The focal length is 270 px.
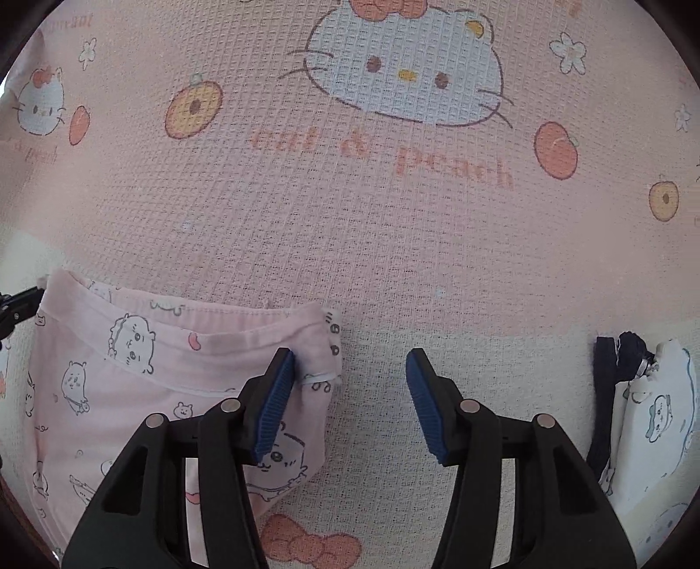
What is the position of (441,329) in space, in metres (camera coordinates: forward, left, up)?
(0.156, -0.055, -0.023)

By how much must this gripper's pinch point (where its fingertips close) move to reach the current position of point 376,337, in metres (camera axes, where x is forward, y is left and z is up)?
(0.024, -0.014, 0.011)

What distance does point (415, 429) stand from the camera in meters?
0.133

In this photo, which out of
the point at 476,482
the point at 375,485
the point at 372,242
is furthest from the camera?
the point at 372,242

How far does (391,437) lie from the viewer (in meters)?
0.131

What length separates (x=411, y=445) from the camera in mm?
129

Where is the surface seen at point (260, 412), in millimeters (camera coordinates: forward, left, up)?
(78, 29, -39)

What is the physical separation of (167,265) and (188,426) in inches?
5.44

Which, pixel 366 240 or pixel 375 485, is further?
pixel 366 240

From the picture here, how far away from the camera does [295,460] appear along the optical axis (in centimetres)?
10.5

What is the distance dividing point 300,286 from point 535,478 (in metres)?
0.151

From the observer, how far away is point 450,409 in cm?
7.6

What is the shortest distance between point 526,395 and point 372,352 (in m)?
0.109

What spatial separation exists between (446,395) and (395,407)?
2.46 inches

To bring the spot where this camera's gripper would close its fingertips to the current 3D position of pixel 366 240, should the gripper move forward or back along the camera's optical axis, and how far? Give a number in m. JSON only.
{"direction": "forward", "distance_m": 0.046}

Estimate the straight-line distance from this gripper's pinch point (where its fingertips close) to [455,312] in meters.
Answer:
0.076

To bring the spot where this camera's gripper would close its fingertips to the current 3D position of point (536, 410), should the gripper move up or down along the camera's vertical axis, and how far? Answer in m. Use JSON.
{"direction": "down", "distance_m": 0.042}

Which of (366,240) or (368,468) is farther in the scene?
(366,240)

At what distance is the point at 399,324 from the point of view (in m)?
0.156

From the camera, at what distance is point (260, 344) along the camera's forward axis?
0.126 meters

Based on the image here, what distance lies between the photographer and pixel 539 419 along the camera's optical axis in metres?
0.063

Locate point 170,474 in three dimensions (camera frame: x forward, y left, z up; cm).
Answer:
(5.1, 5.1, -5.2)

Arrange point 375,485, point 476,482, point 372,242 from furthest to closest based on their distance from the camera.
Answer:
1. point 372,242
2. point 375,485
3. point 476,482

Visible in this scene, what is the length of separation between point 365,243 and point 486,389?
121 millimetres

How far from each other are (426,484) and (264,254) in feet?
0.571

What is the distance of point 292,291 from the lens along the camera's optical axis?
0.161 m

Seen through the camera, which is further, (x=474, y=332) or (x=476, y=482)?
(x=474, y=332)
